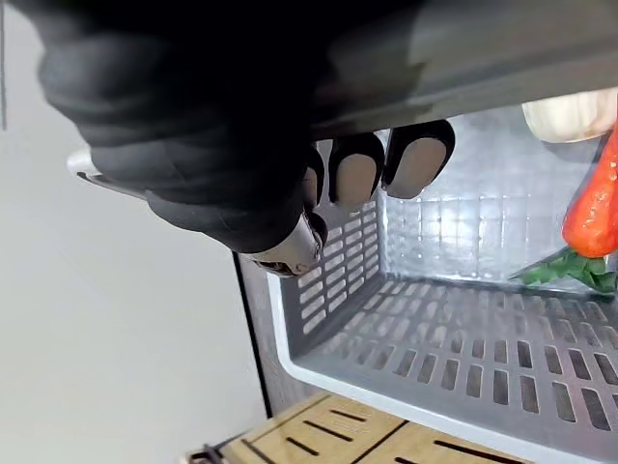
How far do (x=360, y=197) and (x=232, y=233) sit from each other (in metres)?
0.052

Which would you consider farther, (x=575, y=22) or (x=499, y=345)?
(x=499, y=345)

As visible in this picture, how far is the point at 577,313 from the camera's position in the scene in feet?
0.819

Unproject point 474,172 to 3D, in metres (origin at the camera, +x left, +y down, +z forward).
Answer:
(-0.180, -0.071, 0.301)

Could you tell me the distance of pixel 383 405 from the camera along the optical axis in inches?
8.76

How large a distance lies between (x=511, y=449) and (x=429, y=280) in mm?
171

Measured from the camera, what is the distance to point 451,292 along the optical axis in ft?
0.999

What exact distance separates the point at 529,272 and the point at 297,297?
9.20 inches

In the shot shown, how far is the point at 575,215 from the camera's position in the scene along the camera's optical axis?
248 mm

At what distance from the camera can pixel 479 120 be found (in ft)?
0.931

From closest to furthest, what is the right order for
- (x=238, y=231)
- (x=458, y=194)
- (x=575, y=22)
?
(x=575, y=22), (x=238, y=231), (x=458, y=194)

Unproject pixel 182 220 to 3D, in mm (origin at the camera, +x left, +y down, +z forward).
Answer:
(31, -5, 76)

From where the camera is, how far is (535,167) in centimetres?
27.2

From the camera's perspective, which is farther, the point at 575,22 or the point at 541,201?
the point at 541,201

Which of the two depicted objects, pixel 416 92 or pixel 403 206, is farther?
pixel 403 206

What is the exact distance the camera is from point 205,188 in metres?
0.061

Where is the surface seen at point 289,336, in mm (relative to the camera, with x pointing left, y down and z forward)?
(10, 83, 252)

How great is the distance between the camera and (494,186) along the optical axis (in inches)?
11.63

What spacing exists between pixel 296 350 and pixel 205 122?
0.792ft

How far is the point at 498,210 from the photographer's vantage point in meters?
0.298

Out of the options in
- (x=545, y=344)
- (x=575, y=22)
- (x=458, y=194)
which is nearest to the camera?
(x=575, y=22)

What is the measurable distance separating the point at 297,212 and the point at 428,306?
0.849 ft

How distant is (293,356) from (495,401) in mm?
155
